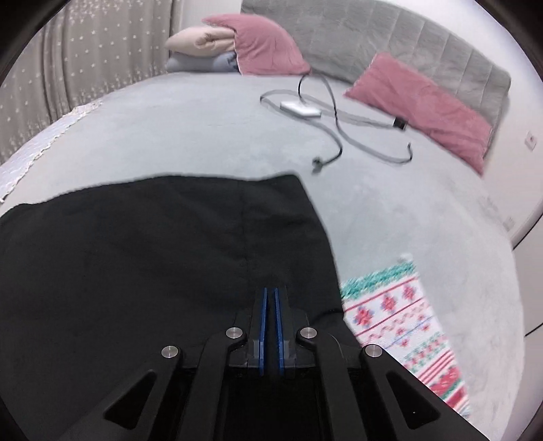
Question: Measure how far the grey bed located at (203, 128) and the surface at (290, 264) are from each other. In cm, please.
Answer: 27.1

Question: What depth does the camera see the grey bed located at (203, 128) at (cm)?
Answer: 29.1

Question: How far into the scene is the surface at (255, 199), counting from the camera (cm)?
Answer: 18.1

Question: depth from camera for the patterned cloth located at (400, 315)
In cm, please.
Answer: 13.3

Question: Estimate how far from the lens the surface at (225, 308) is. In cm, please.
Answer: 11.9

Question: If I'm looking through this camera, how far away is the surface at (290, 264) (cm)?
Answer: 14.5

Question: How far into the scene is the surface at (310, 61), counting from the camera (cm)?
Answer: 82.1

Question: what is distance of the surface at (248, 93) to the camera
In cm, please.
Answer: 47.6

